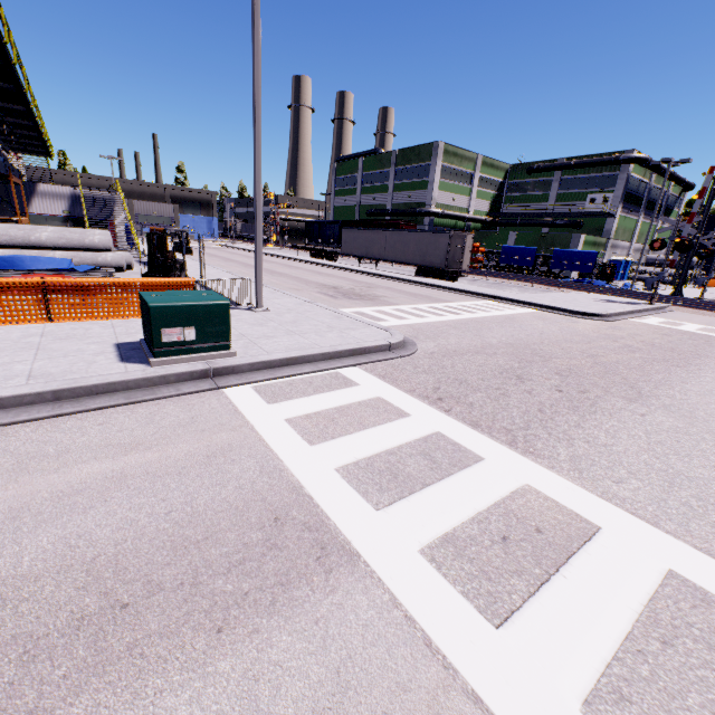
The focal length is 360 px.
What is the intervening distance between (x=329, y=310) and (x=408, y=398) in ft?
21.8

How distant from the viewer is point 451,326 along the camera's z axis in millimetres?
12570

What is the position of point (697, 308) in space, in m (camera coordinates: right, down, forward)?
(20.49, -2.93, 21.53)

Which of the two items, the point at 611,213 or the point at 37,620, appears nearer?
the point at 37,620

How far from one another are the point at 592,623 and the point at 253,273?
955 inches

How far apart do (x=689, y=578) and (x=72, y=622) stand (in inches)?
197

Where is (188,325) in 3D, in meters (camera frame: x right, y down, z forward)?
(-3.07, -0.58, 6.48)

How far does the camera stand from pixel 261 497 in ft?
12.3

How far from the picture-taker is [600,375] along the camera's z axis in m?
8.55

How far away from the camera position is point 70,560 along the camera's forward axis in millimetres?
2908

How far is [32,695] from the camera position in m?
2.07

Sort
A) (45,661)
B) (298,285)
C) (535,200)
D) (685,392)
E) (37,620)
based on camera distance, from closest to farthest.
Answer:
(45,661) < (37,620) < (685,392) < (298,285) < (535,200)

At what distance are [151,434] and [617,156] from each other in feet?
184

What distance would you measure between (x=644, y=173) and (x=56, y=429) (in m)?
63.0

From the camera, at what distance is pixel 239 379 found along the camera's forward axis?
653 cm

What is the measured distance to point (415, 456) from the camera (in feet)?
15.5

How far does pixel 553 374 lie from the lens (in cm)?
837

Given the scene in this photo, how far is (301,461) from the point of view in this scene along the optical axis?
440 cm

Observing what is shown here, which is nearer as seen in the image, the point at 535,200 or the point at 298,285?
the point at 298,285

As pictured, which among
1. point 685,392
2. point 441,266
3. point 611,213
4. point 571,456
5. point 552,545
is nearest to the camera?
point 552,545

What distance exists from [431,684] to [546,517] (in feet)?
7.21

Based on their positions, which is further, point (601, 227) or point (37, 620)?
point (601, 227)

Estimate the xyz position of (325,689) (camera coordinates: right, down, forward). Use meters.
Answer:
(-0.20, 2.05, 2.21)
